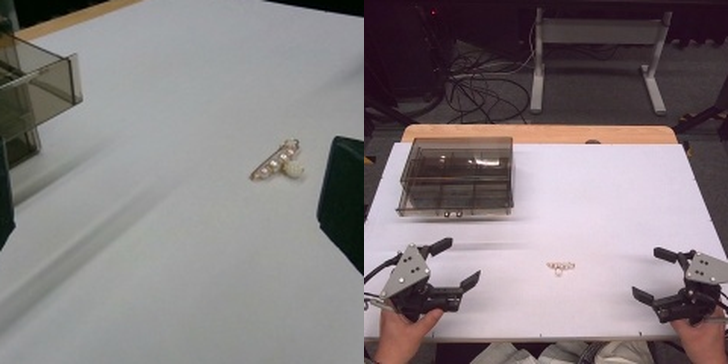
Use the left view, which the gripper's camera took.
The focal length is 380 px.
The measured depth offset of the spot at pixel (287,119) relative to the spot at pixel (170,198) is eight centimetres.
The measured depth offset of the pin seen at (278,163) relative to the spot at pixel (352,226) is twenty centimetres.
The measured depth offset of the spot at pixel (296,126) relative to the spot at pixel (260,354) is fifteen centimetres.
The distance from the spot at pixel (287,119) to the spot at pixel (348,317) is nineteen centimetres.
